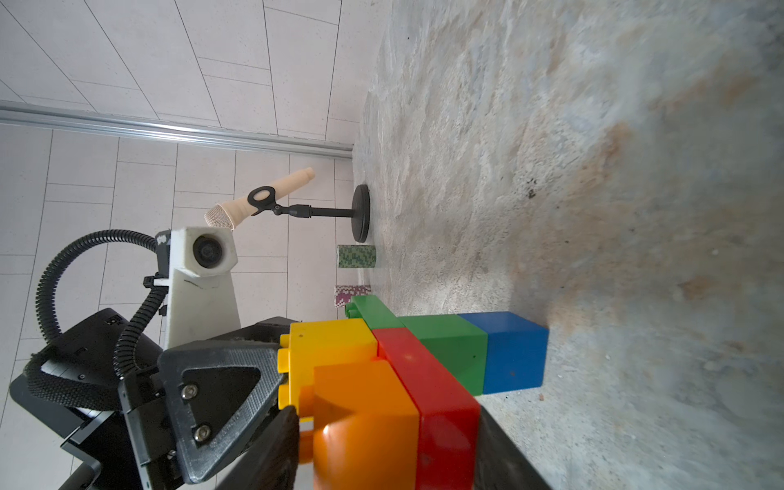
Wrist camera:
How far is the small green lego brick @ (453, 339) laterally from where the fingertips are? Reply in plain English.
The lateral move that lines the hand up with the small green lego brick @ (453, 339) is 4 centimetres to the right.

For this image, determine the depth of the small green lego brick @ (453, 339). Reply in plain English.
The estimated depth of the small green lego brick @ (453, 339) from the camera is 14 centimetres.

